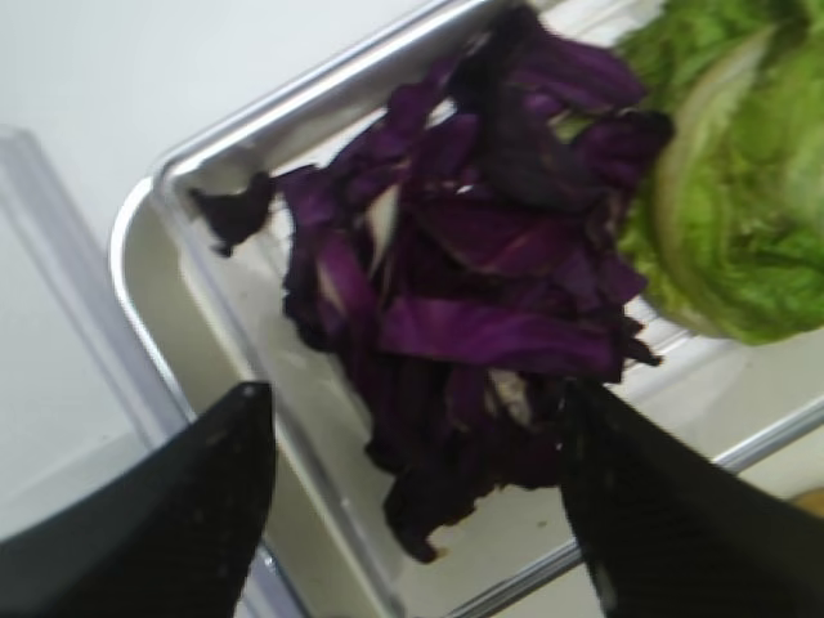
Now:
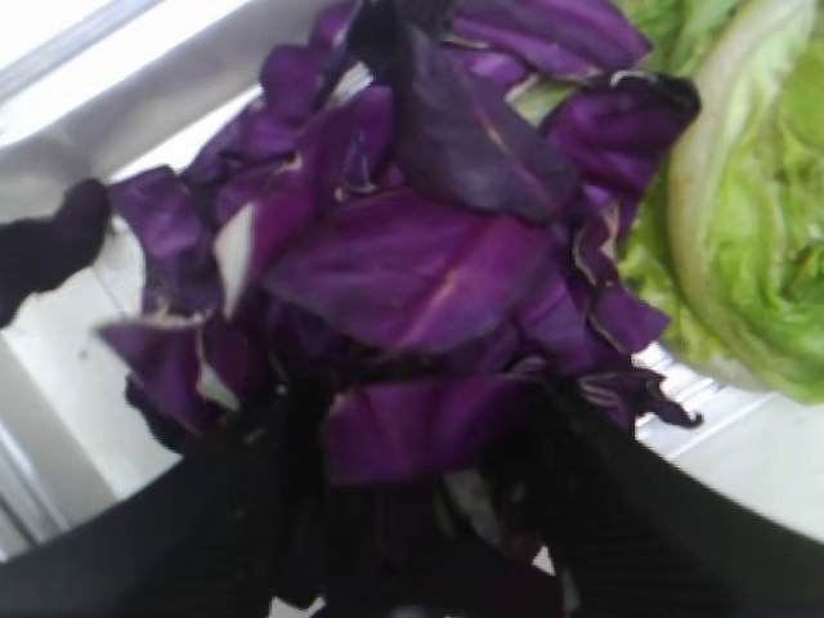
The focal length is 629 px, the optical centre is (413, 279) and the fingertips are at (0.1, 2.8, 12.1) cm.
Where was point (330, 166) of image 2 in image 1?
[425, 167]
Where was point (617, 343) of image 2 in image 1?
[611, 294]
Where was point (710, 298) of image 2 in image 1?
[680, 263]
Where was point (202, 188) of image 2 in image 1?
[338, 180]
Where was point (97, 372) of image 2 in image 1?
[253, 305]
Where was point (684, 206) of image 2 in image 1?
[664, 198]
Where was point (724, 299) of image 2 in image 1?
[690, 264]
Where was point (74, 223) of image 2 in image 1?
[254, 200]
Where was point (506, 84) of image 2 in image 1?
[548, 114]
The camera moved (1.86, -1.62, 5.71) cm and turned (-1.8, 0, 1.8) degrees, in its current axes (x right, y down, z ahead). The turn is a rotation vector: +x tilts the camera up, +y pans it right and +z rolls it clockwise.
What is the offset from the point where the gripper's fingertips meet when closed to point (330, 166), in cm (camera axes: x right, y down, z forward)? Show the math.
In image 1: (425, 167)
Lens distortion: small
Corrected for the turn = (425, 167) rotated by (1.8, 0, -1.8) degrees = (421, 146)
Disparity in x = 421 − 330 = 91 px
Pixels from centre = 421 − 413 = 8 px
Depth = (focal length × move right − pixels from centre × move ahead) / disparity = (629 × 1.86 − 8 × 5.71) / 91 = (1169.94 − 45.68) / 91 = 1124.26 / 91 = 12.4 cm
Right of the camera = (x − centre x) × depth / focal length = (330 − 413) × 12.4 / 629 = -1.6 cm
Down from the camera = (y − centre y) × depth / focal length = (166 − 279) × 12.4 / 629 = -2.2 cm
From the fingertips = (right, down, depth) − fingertips = (-1.6, -2.2, 12.4) − (0.1, 2.8, 12.1) = (-1.7, -5.0, 0.3) cm
Between the fingers? no
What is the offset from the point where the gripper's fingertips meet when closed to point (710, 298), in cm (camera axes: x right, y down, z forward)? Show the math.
In image 1: (680, 263)
Lens distortion: small
Corrected for the turn = (680, 263) rotated by (1.8, 0, -1.8) degrees = (679, 235)
Disparity in y = 235 − 298 = -63 px
Pixels from centre = 235 − 279 = -44 px
Depth = (focal length × move down − pixels from centre × move ahead) / disparity = (629 × (-1.62) − (-44) × 5.71) / (-63) = (-1018.98 − (-251.24)) / (-63) = -767.74 / (-63) = 12.2 cm
Right of the camera = (x − centre x) × depth / focal length = (710 − 413) × 12.2 / 629 = 5.8 cm
Down from the camera = (y − centre y) × depth / focal length = (298 − 279) × 12.2 / 629 = 0.4 cm
From the fingertips = (right, down, depth) − fingertips = (5.8, 0.4, 12.2) − (0.1, 2.8, 12.1) = (5.7, -2.4, 0.1) cm
Between the fingers? no
